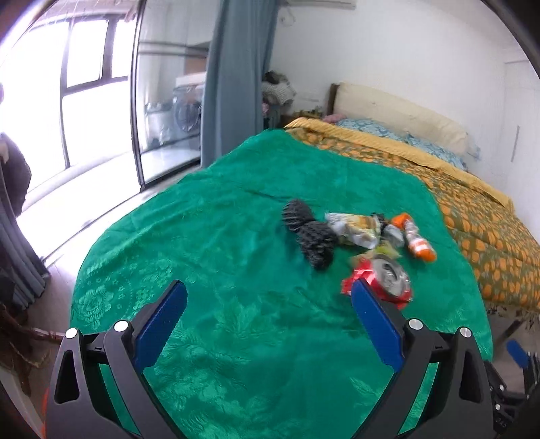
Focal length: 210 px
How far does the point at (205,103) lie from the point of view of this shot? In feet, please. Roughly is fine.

5 ft, roughly.

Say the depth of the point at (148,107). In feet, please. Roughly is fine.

Looks like 7 ft.

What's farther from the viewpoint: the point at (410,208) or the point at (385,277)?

I'd go with the point at (410,208).

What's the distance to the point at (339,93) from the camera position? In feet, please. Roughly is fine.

I'd say 6 ft.

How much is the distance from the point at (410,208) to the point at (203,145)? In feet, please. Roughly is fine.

Straight line: 6 ft.

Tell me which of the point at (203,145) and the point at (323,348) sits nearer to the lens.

The point at (323,348) is closest.

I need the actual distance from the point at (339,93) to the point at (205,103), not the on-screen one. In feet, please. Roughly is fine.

They're about 5 ft apart.

